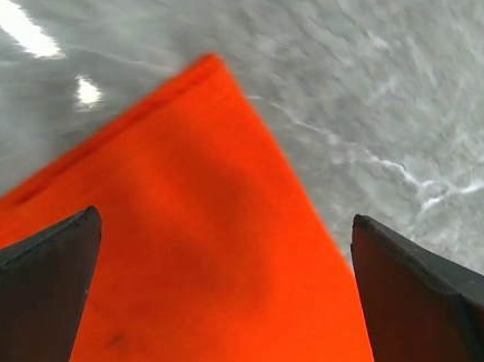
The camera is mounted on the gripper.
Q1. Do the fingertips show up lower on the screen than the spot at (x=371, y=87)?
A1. yes

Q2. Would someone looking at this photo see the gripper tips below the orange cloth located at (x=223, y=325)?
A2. no

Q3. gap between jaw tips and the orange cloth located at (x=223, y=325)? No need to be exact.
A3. approximately 13 cm

